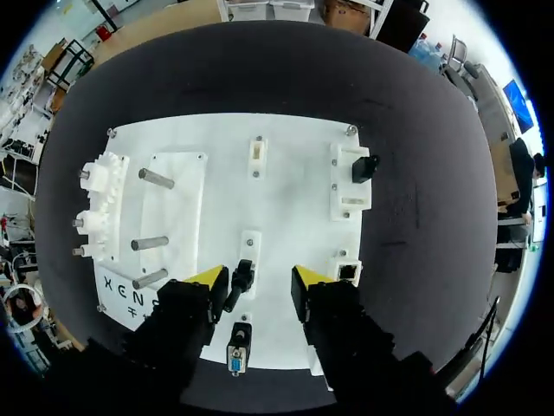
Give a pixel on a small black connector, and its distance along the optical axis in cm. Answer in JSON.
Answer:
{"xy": [242, 276], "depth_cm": 10.8}

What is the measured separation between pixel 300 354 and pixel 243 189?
0.564 ft

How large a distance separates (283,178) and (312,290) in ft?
0.31

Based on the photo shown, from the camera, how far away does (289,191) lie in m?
0.15

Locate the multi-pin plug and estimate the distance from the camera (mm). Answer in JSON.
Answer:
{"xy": [235, 355], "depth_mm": 92}

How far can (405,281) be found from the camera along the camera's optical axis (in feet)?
0.47

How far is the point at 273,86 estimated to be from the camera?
0.557 feet

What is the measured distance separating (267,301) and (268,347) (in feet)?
0.18

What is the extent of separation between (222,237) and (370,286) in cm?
14.8

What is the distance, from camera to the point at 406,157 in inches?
6.22

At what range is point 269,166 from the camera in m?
0.15

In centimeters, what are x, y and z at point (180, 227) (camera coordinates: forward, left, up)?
(14.3, 7.3, -2.1)

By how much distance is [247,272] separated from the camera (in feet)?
0.37

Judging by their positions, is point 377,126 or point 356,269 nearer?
point 356,269

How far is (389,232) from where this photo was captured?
0.493 ft

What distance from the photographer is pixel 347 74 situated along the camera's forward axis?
0.17 m

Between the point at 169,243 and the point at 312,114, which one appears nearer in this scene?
the point at 169,243

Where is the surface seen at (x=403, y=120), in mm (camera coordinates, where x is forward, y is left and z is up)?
(163, -170, 101)

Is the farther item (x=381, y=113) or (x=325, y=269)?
(x=381, y=113)
